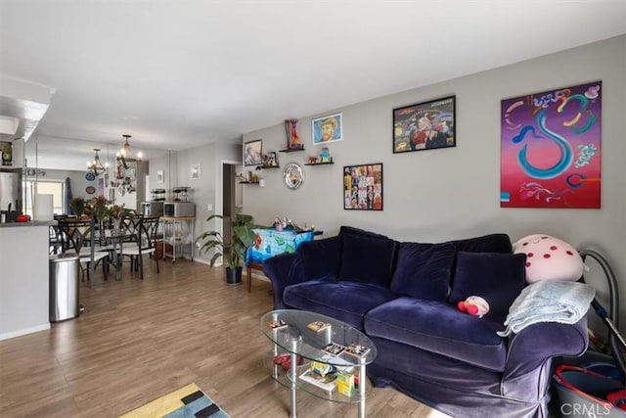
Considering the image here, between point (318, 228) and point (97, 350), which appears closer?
point (97, 350)

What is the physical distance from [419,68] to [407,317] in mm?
2111

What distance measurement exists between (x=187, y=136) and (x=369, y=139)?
137 inches

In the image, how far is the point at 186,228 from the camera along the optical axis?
636cm

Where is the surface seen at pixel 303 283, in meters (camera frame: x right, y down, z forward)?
(-0.09, 0.73, 2.88)

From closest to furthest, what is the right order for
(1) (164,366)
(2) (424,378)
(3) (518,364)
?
(3) (518,364)
(2) (424,378)
(1) (164,366)

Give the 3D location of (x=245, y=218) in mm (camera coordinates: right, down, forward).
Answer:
(-1012, 148, 4438)

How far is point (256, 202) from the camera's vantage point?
4.89 meters

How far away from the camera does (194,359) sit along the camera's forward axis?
233 centimetres

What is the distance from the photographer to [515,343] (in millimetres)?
1598

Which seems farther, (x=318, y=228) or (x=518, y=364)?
(x=318, y=228)

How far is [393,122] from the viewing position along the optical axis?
10.6 ft

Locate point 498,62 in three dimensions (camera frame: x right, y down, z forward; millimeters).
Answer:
(1585, -1255, 2512)

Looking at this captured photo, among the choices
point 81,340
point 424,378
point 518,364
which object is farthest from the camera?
point 81,340

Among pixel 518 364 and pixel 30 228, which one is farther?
pixel 30 228

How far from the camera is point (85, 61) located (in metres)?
2.46

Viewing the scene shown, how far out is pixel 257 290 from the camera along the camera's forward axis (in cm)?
422

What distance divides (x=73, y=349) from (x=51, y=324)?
2.74 ft

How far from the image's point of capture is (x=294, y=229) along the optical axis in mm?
3904

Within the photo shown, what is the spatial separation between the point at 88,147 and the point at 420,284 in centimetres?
663

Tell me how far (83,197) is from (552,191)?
7.85 m

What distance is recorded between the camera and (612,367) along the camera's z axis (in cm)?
182

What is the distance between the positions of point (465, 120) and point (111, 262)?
6.11m
